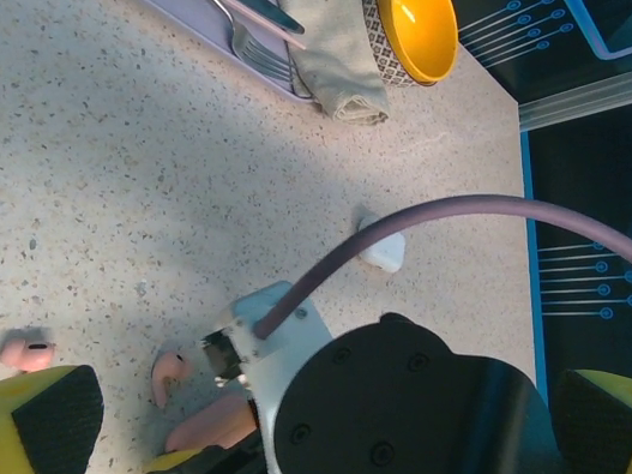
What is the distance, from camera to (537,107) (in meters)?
0.83

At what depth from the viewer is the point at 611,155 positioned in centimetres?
76.5

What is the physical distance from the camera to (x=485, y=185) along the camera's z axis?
671 mm

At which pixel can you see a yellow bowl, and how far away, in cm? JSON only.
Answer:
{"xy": [415, 6], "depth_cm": 46.3}

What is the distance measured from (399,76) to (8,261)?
34.4cm

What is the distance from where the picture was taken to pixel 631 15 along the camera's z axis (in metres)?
0.62

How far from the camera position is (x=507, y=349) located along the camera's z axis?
65.4cm

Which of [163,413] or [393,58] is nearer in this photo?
[163,413]

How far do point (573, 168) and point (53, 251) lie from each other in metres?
0.82

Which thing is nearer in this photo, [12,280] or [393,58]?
[12,280]

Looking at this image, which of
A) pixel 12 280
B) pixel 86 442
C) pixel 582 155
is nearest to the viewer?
pixel 86 442

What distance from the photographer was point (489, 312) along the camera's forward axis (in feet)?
2.05

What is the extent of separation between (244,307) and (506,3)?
598 mm

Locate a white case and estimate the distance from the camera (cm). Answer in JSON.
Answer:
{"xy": [385, 251], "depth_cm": 43.2}

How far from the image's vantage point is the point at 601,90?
764 mm

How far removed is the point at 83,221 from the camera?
0.26 m

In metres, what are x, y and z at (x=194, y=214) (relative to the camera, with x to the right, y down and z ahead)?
(-0.081, -0.015, 0.314)

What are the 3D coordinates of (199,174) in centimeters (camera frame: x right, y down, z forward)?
(-8.0, -4.3, 32.0)

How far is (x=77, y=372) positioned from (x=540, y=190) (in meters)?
0.88
